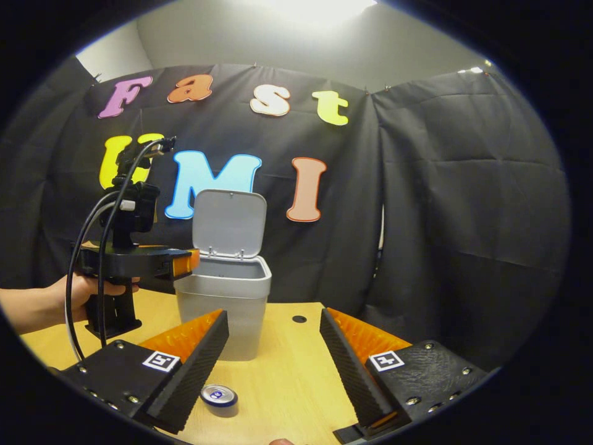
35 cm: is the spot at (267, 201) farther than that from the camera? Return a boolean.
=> true
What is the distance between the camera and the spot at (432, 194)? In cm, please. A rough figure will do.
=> 61 cm or so.
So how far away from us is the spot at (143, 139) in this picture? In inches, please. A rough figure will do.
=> That's 22 in.
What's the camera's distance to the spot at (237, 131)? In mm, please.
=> About 701 mm.
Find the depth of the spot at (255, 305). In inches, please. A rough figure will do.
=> 13 in from the camera.
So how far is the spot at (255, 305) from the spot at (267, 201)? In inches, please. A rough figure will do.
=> I'd say 20 in.
